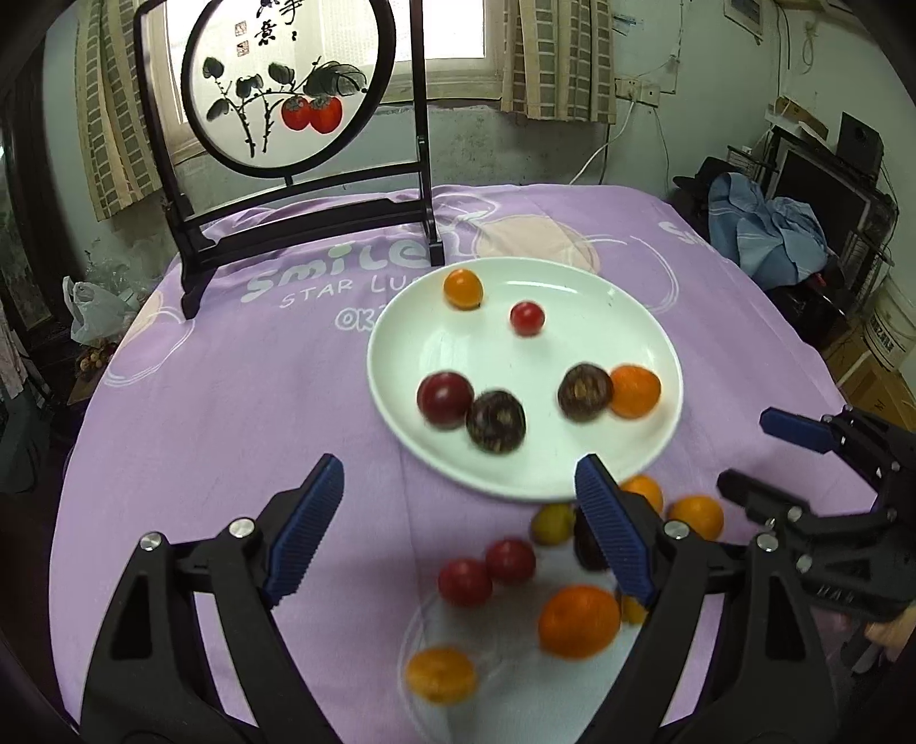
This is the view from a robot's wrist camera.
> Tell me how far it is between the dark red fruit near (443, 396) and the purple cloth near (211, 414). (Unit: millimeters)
Somewhere around 215 mm.
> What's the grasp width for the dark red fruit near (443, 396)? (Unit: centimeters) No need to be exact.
Looks like 4 cm.
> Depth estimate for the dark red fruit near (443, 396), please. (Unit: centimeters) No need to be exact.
I'd say 23 cm.
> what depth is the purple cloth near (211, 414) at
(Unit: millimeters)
I'd say 258 mm.
